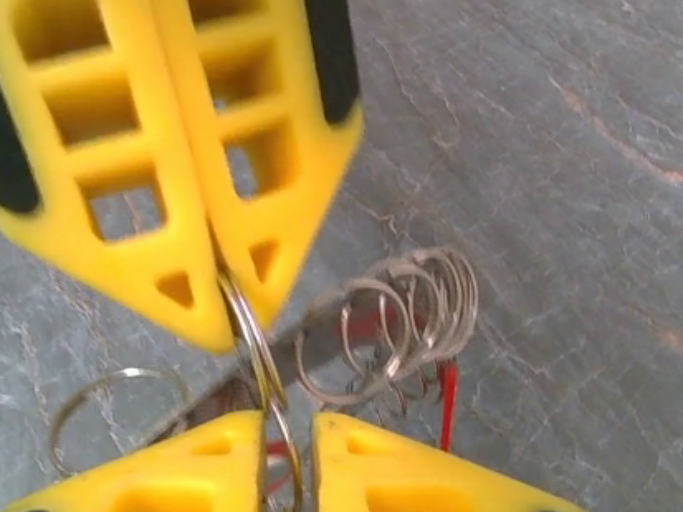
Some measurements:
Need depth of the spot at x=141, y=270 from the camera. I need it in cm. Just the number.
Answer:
8.5
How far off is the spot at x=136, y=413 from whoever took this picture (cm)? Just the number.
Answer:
27.5
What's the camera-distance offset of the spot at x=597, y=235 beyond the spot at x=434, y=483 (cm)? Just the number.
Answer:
28.9
